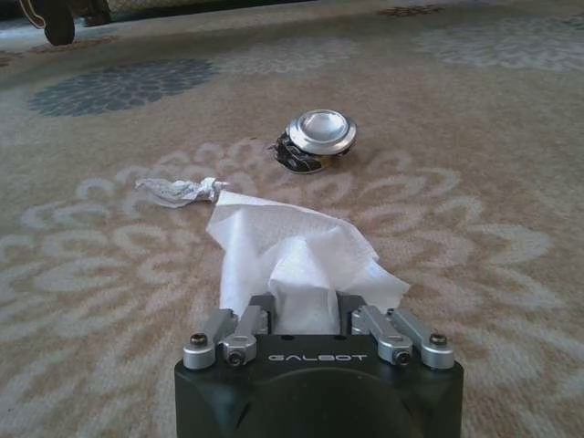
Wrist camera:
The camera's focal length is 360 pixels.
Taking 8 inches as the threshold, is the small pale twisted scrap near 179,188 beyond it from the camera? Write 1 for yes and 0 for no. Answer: 1
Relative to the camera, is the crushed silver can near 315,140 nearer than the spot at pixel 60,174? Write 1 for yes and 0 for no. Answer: 1
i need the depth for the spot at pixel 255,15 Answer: 1.38 meters.
